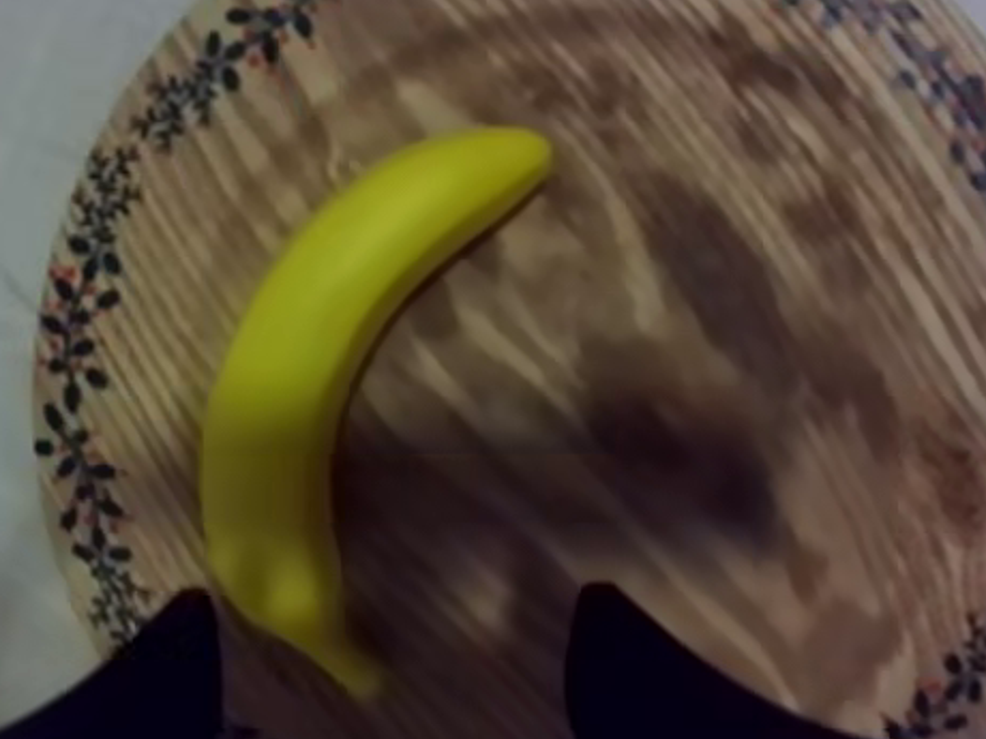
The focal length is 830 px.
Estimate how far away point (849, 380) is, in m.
0.20
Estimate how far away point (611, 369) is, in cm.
21.8
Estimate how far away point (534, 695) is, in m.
0.23
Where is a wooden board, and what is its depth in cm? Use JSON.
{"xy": [725, 296], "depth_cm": 20.9}
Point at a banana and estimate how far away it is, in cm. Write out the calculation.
Pixel: (318, 360)
Endpoints: (266, 632), (427, 139)
Apparent span = sqrt((427 - 266)**2 + (632 - 139)**2) = 519 px
Actual span ~ 14.3 cm
Depth = focal length * actual span / apparent span = 830 * 14.3 / 519 = 22.9 cm
